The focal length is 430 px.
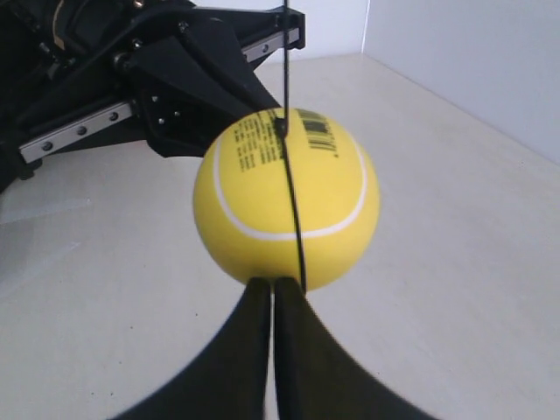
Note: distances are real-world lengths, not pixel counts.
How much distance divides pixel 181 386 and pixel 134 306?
33.9cm

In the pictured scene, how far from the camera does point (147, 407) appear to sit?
61 millimetres

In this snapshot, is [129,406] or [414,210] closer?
[129,406]

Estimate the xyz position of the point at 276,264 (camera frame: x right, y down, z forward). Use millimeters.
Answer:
(-1, 20, 118)

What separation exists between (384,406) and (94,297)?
1.239ft

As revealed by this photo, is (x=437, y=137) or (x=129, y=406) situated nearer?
(x=129, y=406)

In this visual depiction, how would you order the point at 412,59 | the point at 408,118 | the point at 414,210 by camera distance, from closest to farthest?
1. the point at 414,210
2. the point at 408,118
3. the point at 412,59

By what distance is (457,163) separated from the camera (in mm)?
597

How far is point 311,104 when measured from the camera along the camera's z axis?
2.478 ft

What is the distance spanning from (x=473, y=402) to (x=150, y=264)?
0.30m

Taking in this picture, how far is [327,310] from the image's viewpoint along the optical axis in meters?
0.38

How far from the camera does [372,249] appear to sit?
446 millimetres

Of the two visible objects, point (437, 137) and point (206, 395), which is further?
point (437, 137)

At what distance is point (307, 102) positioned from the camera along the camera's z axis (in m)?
0.76

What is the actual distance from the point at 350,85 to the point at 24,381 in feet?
2.30

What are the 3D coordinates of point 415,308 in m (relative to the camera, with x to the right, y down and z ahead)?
(0.120, 0.102, 0.383)

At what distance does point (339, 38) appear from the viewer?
0.96 m

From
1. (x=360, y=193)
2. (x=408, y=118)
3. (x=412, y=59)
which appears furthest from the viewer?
(x=412, y=59)

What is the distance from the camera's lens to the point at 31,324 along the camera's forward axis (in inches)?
14.29

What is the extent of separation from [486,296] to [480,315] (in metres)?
0.03

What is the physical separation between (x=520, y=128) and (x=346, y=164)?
2.061 feet

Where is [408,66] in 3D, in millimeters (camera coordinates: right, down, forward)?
(256, -250, 859)

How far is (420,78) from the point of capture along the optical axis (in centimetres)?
83.2
